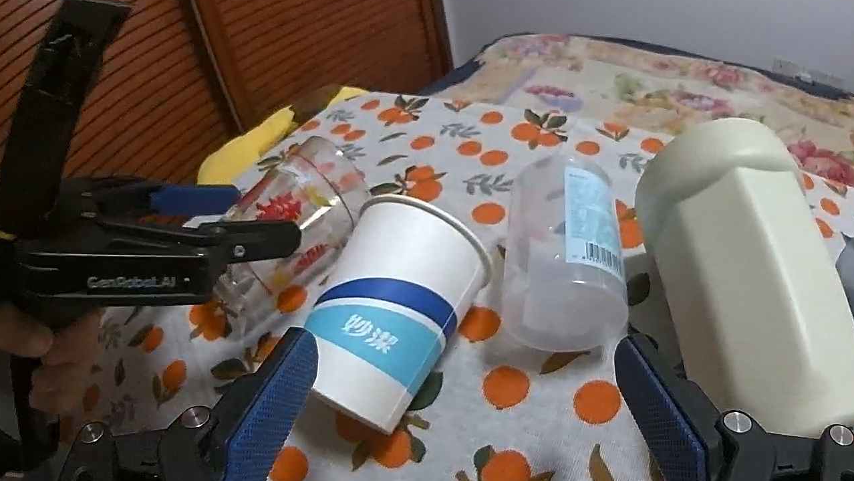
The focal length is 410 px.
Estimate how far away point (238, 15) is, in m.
0.624
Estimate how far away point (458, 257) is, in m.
0.167
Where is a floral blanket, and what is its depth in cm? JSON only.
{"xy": [653, 83], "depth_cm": 96.7}
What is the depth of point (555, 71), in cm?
102.4
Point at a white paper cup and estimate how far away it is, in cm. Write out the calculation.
Position in the image: (408, 276)
Edges: (329, 278), (447, 339)
Apparent size = √((447 − 329)² + (339 − 278)²) = 133 px
Physical size ≈ 5.3 cm
Distance from the camera = focal length × physical size ÷ apparent size = 410 × 5.3 ÷ 133 = 16.3 cm
